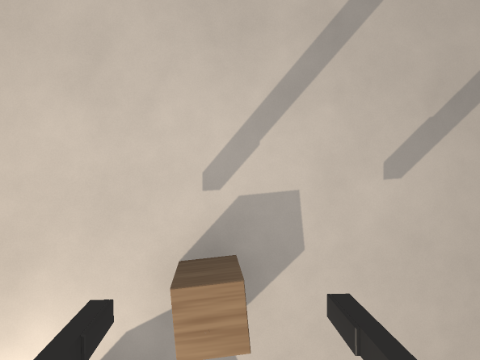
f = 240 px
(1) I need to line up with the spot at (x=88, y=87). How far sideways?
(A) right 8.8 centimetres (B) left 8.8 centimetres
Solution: (B) left 8.8 centimetres
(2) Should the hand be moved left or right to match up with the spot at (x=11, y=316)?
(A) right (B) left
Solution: (B) left
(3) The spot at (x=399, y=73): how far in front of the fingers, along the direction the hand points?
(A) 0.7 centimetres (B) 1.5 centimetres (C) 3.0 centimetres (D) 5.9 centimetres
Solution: (D) 5.9 centimetres
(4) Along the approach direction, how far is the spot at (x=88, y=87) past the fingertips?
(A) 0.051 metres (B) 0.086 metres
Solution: (A) 0.051 metres
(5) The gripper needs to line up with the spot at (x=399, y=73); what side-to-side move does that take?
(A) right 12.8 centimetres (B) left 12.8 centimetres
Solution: (A) right 12.8 centimetres
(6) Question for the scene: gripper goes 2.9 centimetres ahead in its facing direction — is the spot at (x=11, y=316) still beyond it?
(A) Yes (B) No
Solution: (A) Yes
